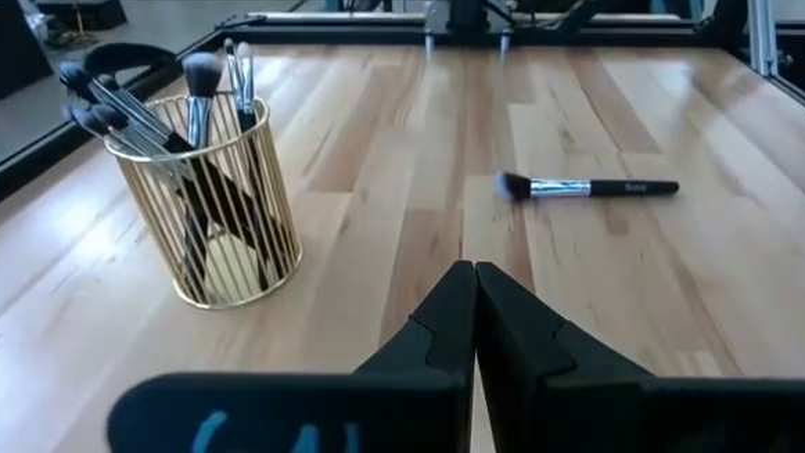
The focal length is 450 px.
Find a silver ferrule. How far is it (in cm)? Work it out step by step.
Location: (545, 187)
Edge pixels: (531, 188), (590, 188)
Apparent size = 590 − 531 = 59 px
True size ≈ 4.5 cm
Distance = focal length × true size ÷ apparent size = 450 × 4.5 ÷ 59 = 34.3 cm
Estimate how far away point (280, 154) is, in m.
0.399
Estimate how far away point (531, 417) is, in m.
0.065
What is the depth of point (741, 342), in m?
0.236
